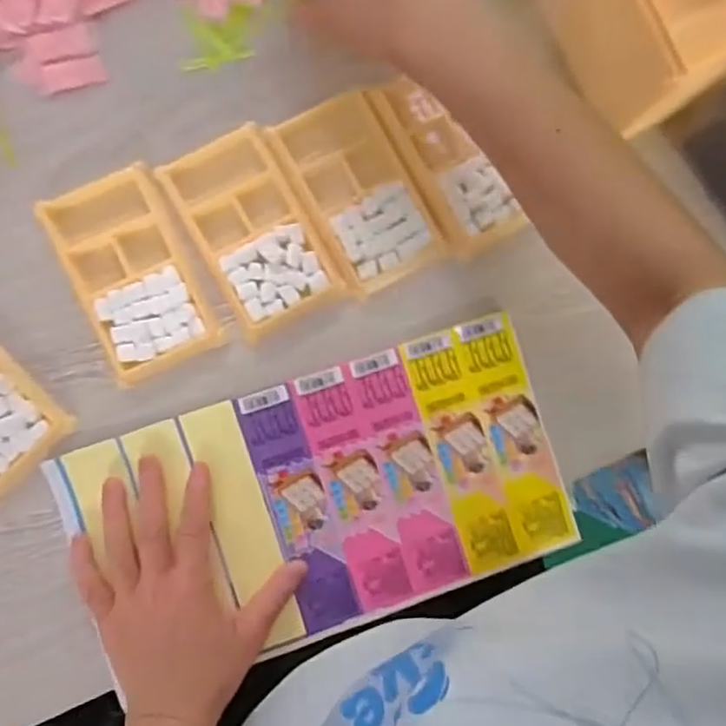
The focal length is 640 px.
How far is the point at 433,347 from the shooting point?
0.45m

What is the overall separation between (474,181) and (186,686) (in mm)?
386

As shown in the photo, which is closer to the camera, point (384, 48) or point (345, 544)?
point (384, 48)

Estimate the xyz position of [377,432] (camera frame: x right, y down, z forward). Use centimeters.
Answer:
(1.0, 4.8, 44.6)

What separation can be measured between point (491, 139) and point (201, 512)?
0.972ft

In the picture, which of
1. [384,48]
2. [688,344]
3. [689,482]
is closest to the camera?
[689,482]

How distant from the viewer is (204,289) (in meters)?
0.44

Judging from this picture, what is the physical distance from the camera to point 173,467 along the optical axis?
0.43 m

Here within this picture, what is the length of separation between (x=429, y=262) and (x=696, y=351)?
19.6 cm

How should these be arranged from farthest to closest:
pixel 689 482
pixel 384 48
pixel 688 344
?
pixel 384 48 > pixel 688 344 > pixel 689 482

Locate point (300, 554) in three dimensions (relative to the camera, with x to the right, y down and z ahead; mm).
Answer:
(-43, 132, 441)

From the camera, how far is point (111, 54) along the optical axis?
444 mm

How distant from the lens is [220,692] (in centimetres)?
40.1

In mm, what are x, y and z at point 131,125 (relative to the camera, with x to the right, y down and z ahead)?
(-161, -165, 444)

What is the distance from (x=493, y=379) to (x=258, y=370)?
167mm

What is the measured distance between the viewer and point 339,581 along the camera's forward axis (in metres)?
0.44

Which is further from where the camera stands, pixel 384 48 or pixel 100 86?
pixel 100 86

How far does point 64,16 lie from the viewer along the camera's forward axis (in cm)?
43.8

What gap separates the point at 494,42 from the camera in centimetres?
34.8

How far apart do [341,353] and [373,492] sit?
0.10 meters

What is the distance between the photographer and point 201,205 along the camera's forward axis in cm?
43.9

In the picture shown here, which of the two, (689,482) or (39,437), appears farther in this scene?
(39,437)

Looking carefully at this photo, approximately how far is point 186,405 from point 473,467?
0.678 feet
